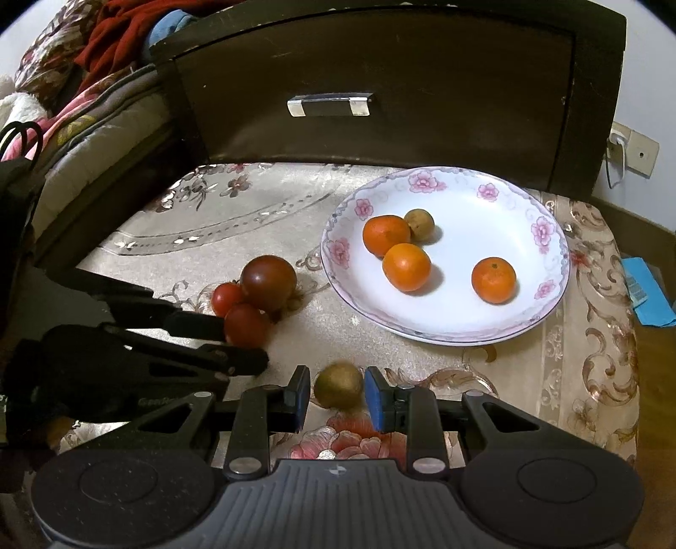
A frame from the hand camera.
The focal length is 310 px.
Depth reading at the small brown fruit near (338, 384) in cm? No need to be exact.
15cm
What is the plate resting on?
A patterned, shiny cloth
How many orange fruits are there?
Three
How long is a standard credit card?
About 8.6 cm
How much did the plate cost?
Can't tell from the photo
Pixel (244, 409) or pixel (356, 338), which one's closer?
pixel (244, 409)
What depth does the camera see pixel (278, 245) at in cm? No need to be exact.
28cm
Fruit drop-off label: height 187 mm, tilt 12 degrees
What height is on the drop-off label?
187 mm
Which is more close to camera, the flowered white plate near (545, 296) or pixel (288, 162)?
the flowered white plate near (545, 296)
